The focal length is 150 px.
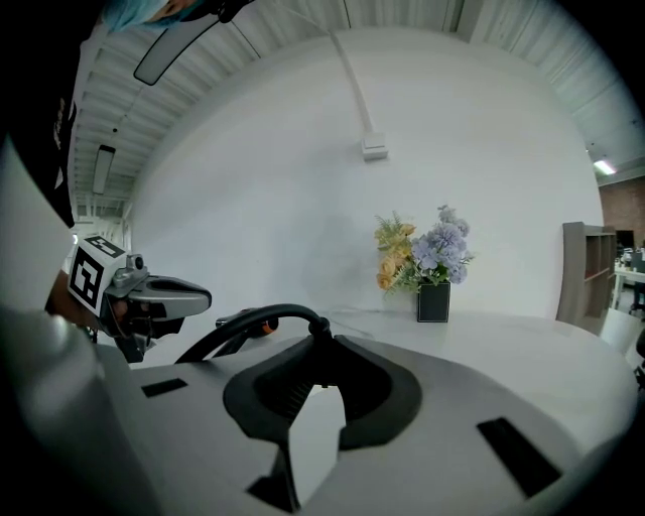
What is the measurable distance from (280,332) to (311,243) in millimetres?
329

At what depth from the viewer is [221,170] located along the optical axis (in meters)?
0.69

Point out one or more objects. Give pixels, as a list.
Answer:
- cord (263,310)

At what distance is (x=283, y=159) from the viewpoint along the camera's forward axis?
582mm

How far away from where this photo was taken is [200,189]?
74.8 cm

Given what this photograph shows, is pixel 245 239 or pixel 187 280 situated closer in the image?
pixel 245 239

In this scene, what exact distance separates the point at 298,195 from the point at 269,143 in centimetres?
33.5

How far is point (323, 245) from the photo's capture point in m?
0.56

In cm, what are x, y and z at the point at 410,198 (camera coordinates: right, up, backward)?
(29.9, 21.4, -46.7)

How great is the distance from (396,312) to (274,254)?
51.9cm

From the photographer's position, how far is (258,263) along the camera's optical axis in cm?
64.2

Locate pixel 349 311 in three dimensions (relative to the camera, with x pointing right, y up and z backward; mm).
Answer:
(91, -192, -538)

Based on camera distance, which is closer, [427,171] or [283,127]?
[427,171]

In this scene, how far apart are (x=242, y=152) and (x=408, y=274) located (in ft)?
3.02

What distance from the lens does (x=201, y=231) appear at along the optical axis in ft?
2.46

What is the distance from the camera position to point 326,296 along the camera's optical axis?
0.57 m

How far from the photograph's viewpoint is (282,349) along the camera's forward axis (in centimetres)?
8.2
